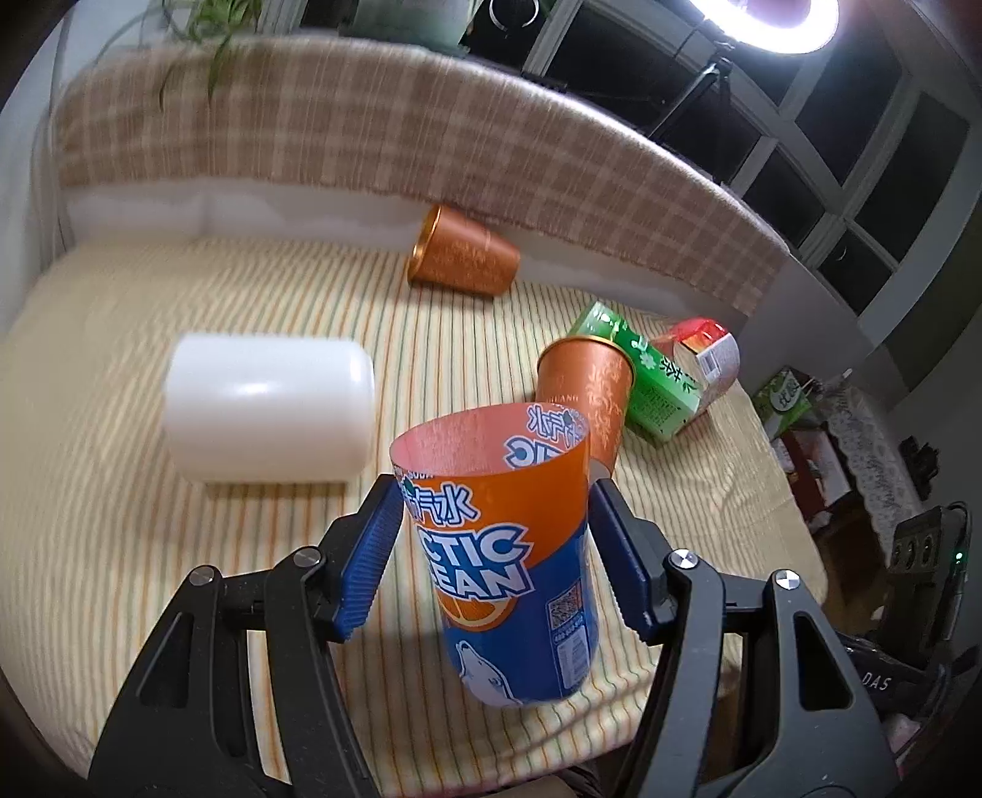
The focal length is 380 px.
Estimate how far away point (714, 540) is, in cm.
25.4
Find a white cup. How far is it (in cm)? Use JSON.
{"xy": [253, 408], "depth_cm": 13.0}
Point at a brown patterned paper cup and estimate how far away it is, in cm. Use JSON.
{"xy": [584, 372], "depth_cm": 22.7}
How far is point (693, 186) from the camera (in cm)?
31.6
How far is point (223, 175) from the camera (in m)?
0.230
